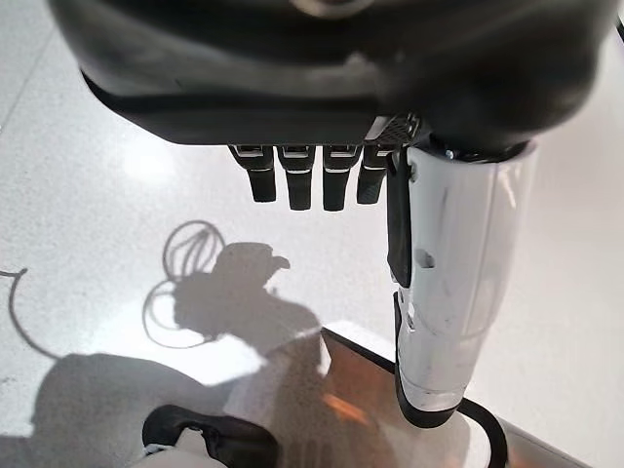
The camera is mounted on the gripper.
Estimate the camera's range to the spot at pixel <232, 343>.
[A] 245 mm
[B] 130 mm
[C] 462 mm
[C] 462 mm
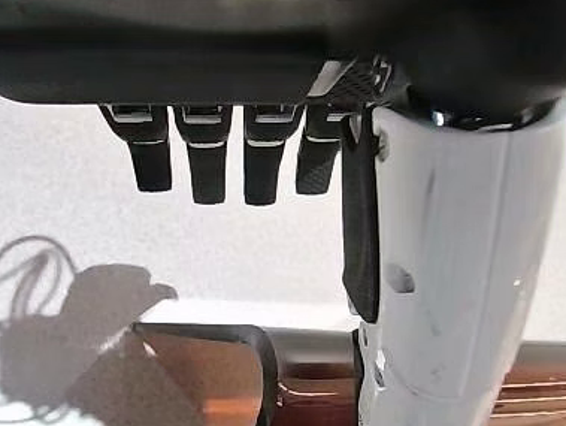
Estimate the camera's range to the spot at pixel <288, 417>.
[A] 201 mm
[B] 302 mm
[A] 201 mm
